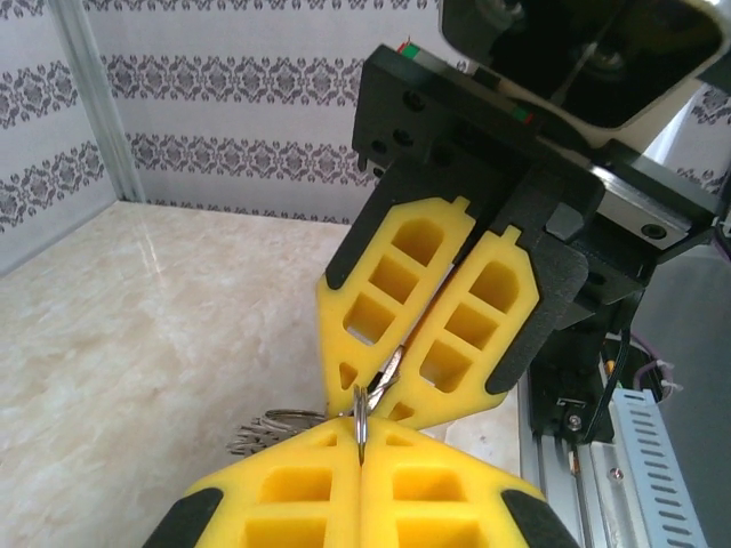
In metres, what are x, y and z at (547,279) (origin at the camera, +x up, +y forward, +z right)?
(0.000, 0.108, 0.046)

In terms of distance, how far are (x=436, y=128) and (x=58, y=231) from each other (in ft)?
2.753

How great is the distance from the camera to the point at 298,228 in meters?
0.732

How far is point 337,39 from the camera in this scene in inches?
25.46

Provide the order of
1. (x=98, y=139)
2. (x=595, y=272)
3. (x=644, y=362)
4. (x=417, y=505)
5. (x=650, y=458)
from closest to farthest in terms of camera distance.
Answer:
(x=417, y=505) < (x=595, y=272) < (x=650, y=458) < (x=644, y=362) < (x=98, y=139)

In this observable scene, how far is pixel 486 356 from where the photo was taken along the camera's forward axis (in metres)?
0.107

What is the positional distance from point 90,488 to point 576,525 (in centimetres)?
39.5

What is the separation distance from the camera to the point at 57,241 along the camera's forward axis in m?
0.750

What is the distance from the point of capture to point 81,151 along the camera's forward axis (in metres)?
0.793

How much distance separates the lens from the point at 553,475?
375mm

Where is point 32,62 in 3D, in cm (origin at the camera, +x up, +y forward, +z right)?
(33.4, 68.9, -50.4)

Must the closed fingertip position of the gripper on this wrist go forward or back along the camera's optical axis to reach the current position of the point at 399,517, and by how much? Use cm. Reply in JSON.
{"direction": "back", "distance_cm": 3.5}

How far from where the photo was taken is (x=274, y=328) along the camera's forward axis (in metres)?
0.535

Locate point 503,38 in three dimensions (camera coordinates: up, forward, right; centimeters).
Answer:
(5.1, 9.5, 3.1)

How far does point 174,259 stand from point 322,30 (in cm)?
39.9

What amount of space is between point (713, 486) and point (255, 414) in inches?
15.63

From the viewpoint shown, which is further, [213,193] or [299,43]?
[213,193]

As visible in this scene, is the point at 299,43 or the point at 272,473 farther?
the point at 299,43

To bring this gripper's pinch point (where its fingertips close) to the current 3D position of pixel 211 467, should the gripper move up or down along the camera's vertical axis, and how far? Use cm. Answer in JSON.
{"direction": "down", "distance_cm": 13.1}

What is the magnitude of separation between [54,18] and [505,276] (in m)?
0.898

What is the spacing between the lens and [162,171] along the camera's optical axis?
2.827 feet

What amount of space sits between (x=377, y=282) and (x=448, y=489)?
0.056 meters

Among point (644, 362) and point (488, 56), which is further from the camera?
point (644, 362)

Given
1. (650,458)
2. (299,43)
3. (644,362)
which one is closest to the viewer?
(650,458)

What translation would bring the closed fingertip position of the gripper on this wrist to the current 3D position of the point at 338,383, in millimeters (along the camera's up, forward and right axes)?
(9, 16, -5)

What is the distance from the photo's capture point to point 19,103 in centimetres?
67.7

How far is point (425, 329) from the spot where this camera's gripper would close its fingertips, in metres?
0.031
